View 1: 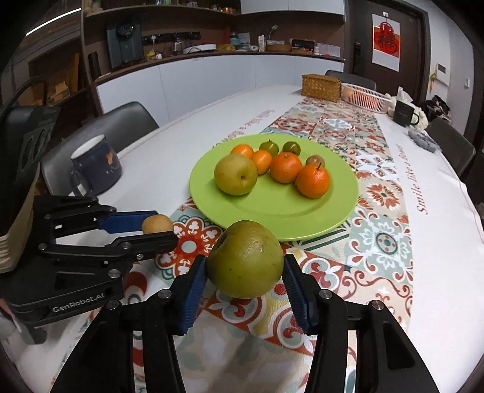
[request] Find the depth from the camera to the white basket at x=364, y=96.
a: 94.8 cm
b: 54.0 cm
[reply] b
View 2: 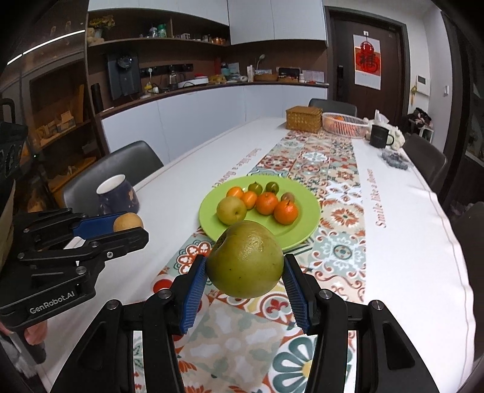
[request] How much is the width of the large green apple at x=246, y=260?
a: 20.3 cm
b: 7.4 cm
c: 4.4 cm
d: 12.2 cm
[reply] c
